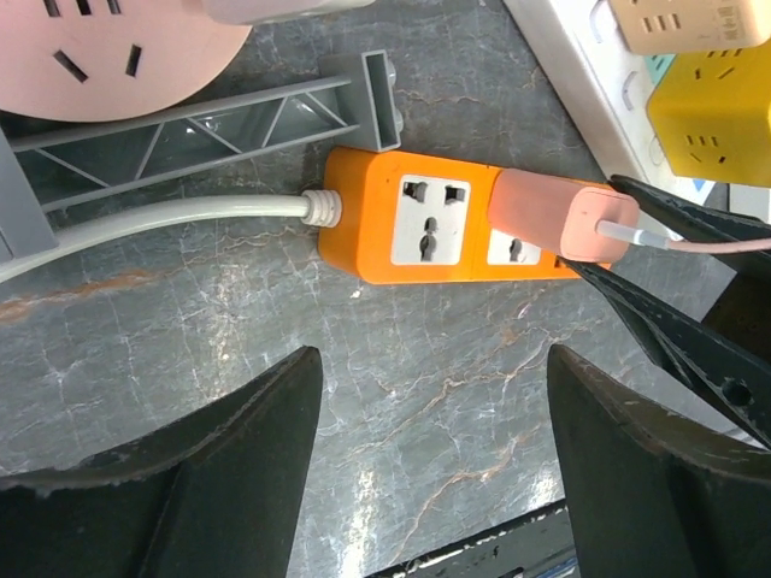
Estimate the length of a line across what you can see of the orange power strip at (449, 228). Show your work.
Physical span ≈ 4.7 cm
Opposite edges: (446, 280), (454, 160)
Span in the image = √((454 − 446)² + (280 − 160)²) = 120 px
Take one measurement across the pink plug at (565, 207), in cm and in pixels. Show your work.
Physical span ≈ 2.7 cm
Opposite edges: (554, 252), (572, 180)
Span in the image = √((572 − 554)² + (252 − 180)²) = 74 px
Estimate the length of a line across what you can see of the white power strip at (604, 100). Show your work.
Physical span ≈ 5.3 cm
Opposite edges: (572, 120), (665, 66)
Span in the image = √((665 − 572)² + (120 − 66)²) = 108 px
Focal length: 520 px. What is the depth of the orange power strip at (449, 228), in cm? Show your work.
Depth = focal length × physical span ÷ span in the image = 520 × 4.7 ÷ 120 = 20.4 cm
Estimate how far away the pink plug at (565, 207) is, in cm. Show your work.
Depth = focal length × physical span ÷ span in the image = 520 × 2.7 ÷ 74 = 19.0 cm
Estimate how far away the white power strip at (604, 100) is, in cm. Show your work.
Depth = focal length × physical span ÷ span in the image = 520 × 5.3 ÷ 108 = 25.5 cm
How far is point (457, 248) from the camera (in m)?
0.210
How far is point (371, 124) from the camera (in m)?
0.173
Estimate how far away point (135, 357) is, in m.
0.177
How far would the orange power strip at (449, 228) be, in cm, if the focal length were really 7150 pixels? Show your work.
Depth = focal length × physical span ÷ span in the image = 7150 × 4.7 ÷ 120 = 280.0 cm
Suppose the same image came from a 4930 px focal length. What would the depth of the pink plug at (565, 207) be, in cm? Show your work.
Depth = focal length × physical span ÷ span in the image = 4930 × 2.7 ÷ 74 = 179.9 cm
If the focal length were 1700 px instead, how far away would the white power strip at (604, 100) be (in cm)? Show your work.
Depth = focal length × physical span ÷ span in the image = 1700 × 5.3 ÷ 108 = 83.4 cm
